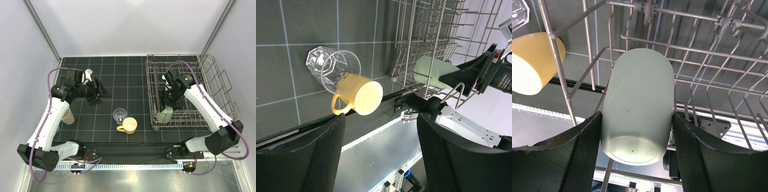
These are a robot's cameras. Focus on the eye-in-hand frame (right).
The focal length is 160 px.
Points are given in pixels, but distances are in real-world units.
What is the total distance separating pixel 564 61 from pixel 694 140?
325mm

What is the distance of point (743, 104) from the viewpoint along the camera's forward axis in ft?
1.094

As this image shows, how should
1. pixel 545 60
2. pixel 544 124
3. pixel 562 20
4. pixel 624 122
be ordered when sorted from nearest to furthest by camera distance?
1. pixel 624 122
2. pixel 545 60
3. pixel 562 20
4. pixel 544 124

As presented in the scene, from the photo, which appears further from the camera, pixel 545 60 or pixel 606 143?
pixel 545 60

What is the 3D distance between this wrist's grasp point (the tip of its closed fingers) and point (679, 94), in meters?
0.215

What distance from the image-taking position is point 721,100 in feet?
1.101

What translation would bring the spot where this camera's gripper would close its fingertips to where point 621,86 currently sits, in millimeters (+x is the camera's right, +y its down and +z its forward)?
(-13, -26, -16)

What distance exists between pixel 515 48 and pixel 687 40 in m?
0.259

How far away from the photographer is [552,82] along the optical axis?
38.0 cm

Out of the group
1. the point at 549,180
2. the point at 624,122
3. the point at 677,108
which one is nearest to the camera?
the point at 549,180

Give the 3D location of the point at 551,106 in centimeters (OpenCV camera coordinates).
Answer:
(-24.8, 3.0, 43.2)

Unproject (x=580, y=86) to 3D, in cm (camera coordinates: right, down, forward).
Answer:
(-14.5, -2.4, 38.0)

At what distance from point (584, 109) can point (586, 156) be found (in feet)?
1.120

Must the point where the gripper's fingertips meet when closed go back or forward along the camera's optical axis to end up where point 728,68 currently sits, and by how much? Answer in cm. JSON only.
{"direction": "forward", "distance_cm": 8.6}

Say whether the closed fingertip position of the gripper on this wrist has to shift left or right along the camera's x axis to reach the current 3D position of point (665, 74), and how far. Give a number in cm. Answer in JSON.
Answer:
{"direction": "right", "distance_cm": 2.7}

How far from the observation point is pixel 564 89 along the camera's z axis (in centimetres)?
14.5

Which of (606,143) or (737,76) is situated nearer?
(606,143)

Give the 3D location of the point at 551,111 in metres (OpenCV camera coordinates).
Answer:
(-0.257, 0.043, 0.445)

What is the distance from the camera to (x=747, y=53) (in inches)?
10.29

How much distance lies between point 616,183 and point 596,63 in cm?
65.9

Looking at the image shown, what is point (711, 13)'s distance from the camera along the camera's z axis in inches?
9.12

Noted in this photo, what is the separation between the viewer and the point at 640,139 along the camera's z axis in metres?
0.112

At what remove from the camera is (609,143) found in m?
0.120

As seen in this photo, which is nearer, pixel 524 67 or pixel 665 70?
pixel 665 70

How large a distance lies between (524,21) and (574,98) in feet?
0.624

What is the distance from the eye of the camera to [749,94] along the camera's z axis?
12.46 inches

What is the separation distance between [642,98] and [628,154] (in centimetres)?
4.7
